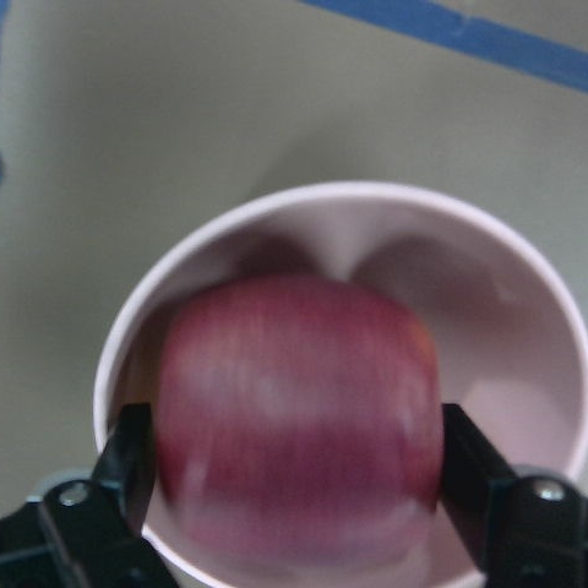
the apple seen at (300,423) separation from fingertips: 3.5 centimeters
